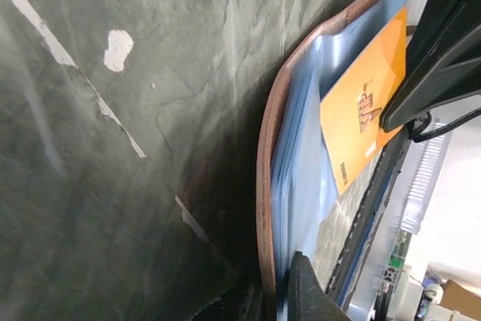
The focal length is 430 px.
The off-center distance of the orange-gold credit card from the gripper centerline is 2.8 centimeters to the right.
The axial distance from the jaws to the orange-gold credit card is 6.3 centimeters.
